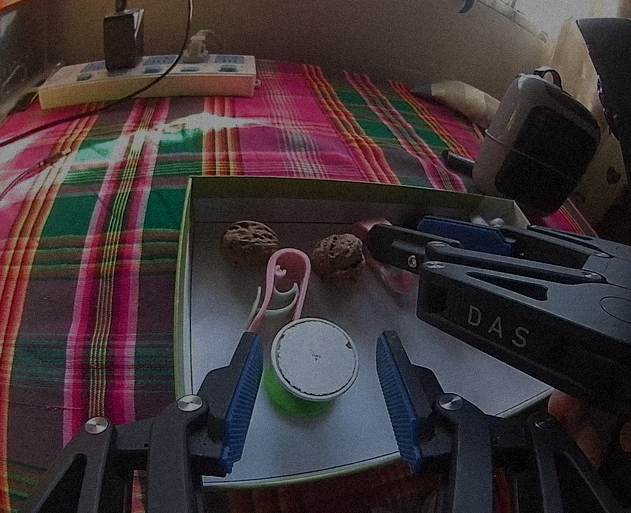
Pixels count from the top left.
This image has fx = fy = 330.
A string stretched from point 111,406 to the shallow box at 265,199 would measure 5 inches.
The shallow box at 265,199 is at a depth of 7 inches.
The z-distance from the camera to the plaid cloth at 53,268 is 6 inches.
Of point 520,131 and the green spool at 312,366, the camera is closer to the green spool at 312,366.
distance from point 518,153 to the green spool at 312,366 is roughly 10 inches
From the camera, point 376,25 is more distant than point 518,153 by 8 inches.
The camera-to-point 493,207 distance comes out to 9 inches.
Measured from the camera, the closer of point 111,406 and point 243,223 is point 111,406.
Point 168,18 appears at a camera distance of 14 inches.
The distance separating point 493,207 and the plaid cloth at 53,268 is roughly 12 inches.
